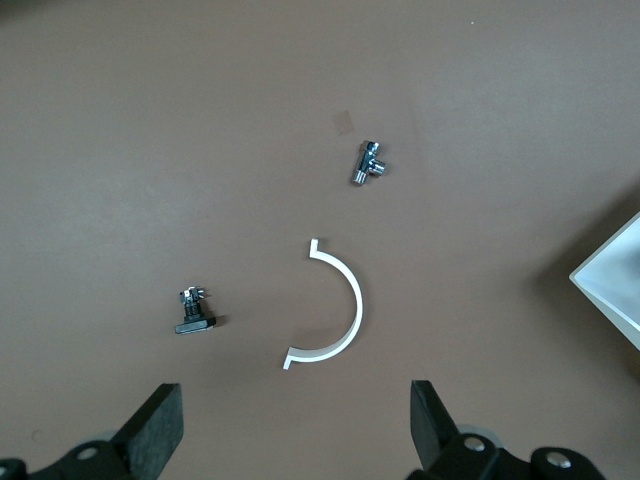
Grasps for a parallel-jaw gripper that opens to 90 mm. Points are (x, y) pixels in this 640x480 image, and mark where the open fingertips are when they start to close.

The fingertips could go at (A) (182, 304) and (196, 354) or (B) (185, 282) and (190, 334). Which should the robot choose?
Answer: B

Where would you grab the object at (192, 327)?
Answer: [[171, 332], [212, 302]]

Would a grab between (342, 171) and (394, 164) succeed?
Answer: Yes

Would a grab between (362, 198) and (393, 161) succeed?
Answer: No

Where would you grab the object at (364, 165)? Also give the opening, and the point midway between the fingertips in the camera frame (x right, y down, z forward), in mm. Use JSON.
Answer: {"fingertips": [[351, 158], [390, 173]], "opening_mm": 57, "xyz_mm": [66, -108, 536]}

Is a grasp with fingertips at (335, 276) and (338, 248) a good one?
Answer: Yes

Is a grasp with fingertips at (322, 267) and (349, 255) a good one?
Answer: No

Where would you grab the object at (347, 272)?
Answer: [[347, 316], [367, 321]]

